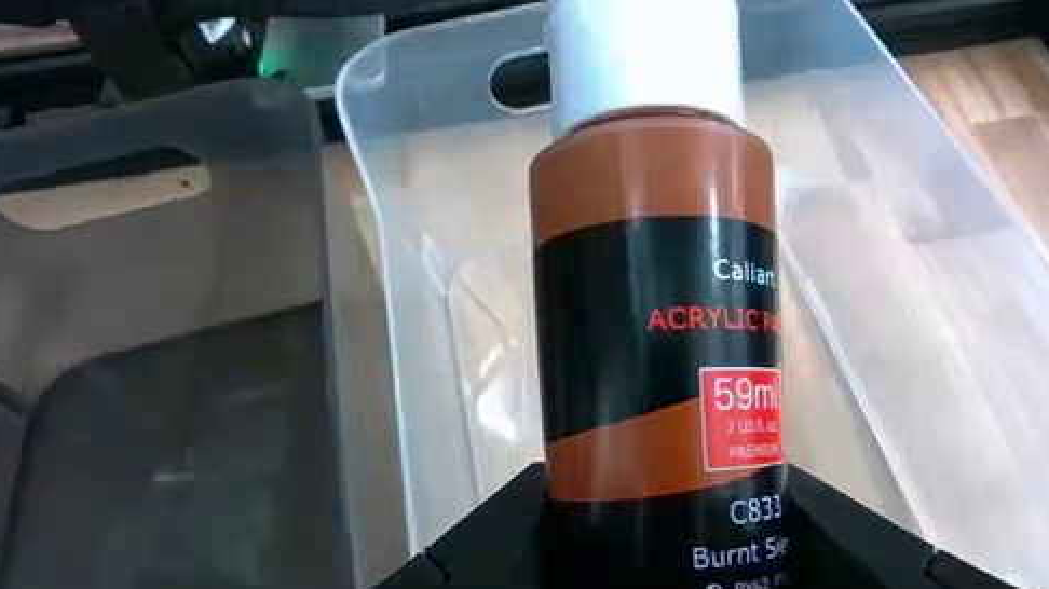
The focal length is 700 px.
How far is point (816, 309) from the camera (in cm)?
23.2
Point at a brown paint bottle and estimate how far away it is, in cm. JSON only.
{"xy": [661, 408], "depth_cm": 8.4}
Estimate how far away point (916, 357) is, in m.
0.220
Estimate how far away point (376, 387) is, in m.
0.225
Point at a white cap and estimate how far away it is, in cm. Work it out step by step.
Position in the image: (644, 50)
Edges: (551, 66), (739, 57)
Size in the image = √((739 − 551)² + (66 − 57)²) = 188 px
True size ≈ 2.5 cm
Depth = focal length × true size ÷ size in the image = 700 × 2.5 ÷ 188 = 9.3 cm
